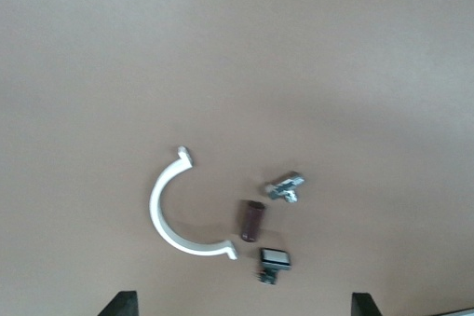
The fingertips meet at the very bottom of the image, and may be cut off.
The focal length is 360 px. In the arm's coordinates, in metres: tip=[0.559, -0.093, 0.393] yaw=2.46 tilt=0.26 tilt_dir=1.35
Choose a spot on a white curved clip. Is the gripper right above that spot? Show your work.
White curved clip: at (225, 247)
Where the gripper would land: (228, 134)
Offset right in the image ≈ -0.014 m
Offset up in the image ≈ -0.184 m
Image right, in the arm's axes = (cos(yaw), sin(yaw)) = (cos(2.46), sin(2.46)) = (-0.777, 0.630)
Image up, in the arm's axes = (-sin(yaw), cos(yaw)) = (-0.630, -0.777)
Move = offset right × image right + offset up × image up = -0.014 × (-0.777, 0.630) + (-0.184) × (-0.630, -0.777) = (0.127, 0.134) m
New position = tip + move = (0.559, -0.093) + (0.127, 0.134) = (0.686, 0.041) m
Distance to move = √(0.127² + 0.134²) = 0.185 m
Lined up (within 0.02 m)? 0.185 ≥ 0.02, so no
